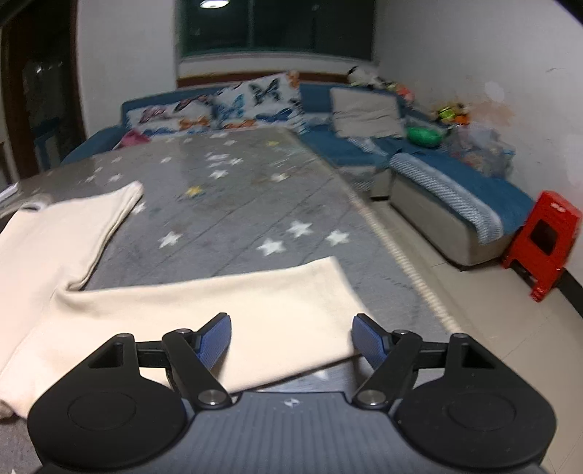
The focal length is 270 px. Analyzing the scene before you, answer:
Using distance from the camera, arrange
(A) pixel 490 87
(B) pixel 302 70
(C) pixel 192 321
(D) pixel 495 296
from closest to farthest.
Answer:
1. (C) pixel 192 321
2. (D) pixel 495 296
3. (A) pixel 490 87
4. (B) pixel 302 70

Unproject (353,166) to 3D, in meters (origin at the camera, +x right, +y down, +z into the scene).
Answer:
(0.360, -0.500, 1.489)

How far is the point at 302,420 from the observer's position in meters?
0.047

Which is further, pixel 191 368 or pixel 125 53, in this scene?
pixel 125 53

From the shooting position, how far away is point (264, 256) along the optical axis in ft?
0.752

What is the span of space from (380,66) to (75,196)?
10.145 feet

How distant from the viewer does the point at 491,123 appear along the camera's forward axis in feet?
4.479

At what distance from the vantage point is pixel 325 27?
209.6cm

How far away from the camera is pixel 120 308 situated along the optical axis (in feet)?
0.539

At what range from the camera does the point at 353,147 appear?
1.609m

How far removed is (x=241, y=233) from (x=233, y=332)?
4.56 inches

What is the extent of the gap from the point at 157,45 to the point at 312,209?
204.8 centimetres

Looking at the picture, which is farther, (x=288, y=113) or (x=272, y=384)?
(x=288, y=113)

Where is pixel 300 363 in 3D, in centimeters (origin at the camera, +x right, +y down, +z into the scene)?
(0.5, 6.3, 14.6)

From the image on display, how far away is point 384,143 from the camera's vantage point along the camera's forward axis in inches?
67.06

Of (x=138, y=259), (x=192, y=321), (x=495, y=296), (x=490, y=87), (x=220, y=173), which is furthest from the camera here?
(x=490, y=87)

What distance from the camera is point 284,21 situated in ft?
6.499

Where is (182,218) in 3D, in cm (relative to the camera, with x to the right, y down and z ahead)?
(-11.8, -3.7, 27.4)

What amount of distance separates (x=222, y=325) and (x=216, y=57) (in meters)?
2.612

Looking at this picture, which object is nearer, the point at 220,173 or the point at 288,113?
the point at 220,173

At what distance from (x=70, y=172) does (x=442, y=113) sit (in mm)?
2284

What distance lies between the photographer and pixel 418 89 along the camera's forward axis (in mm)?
1959

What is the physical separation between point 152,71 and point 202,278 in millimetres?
2073
